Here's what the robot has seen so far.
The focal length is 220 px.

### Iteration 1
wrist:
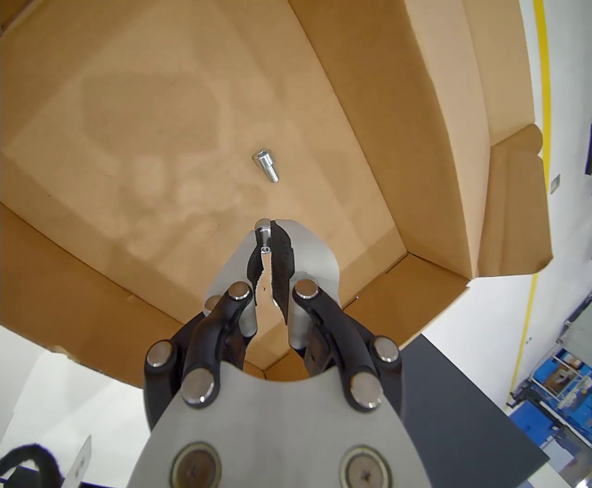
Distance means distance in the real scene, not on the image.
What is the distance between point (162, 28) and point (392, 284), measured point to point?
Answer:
26.1 cm
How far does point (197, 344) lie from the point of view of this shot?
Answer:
6.8 cm

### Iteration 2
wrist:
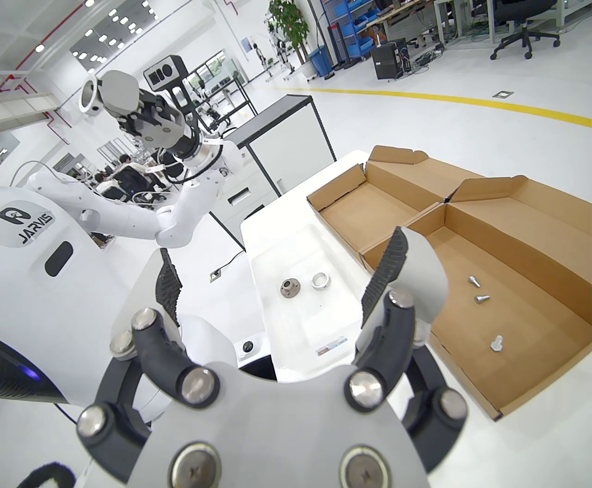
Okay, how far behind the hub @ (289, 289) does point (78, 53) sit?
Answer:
348.8 cm
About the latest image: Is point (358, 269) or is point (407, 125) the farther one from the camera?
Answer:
Point (407, 125)
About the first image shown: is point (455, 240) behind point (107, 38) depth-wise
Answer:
Yes

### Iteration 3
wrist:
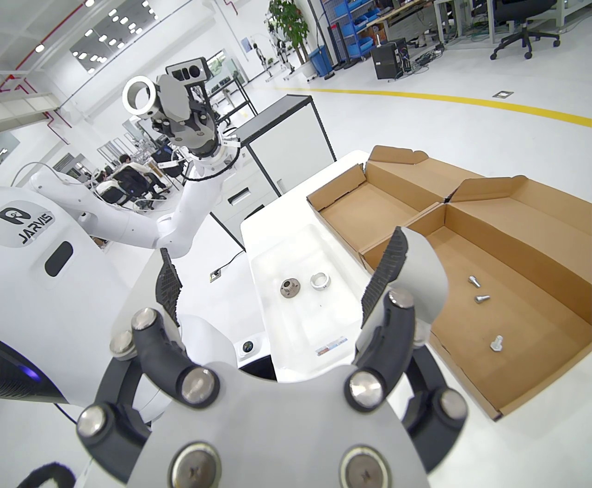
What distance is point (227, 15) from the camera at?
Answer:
397.3 cm
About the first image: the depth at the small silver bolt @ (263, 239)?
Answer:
12.5 cm
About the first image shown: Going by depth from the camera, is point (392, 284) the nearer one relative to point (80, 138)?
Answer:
No
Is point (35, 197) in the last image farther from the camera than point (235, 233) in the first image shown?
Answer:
Yes
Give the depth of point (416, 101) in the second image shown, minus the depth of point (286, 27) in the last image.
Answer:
-106.9 cm
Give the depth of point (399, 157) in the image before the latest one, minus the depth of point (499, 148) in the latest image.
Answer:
-69.4 cm
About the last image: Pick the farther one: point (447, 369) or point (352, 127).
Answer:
Point (352, 127)
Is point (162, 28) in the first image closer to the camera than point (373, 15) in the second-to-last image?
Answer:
Yes
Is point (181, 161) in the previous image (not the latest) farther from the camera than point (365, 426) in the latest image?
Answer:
Yes
